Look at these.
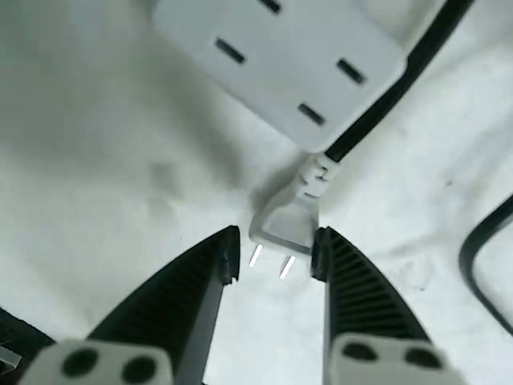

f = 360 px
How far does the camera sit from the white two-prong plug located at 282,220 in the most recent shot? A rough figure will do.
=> 0.12 metres
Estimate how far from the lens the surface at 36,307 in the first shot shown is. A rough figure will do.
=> 0.20 metres
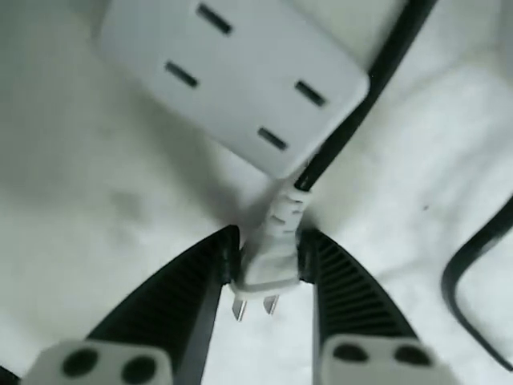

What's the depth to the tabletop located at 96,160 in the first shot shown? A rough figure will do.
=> 0.12 metres
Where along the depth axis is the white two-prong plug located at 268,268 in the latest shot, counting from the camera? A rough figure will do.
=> 0.12 metres
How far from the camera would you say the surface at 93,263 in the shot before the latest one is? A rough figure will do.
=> 0.16 metres
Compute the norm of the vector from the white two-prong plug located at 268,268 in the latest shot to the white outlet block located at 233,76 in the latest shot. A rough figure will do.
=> 0.07 metres
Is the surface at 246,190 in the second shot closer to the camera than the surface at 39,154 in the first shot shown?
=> yep
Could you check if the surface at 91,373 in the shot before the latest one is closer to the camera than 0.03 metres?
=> nope
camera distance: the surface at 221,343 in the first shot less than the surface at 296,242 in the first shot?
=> nope
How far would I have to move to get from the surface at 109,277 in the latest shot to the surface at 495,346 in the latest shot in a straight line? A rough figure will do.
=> 0.15 metres
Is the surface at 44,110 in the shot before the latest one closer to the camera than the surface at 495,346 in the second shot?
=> yep
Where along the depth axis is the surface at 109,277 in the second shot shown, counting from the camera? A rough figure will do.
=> 0.14 metres
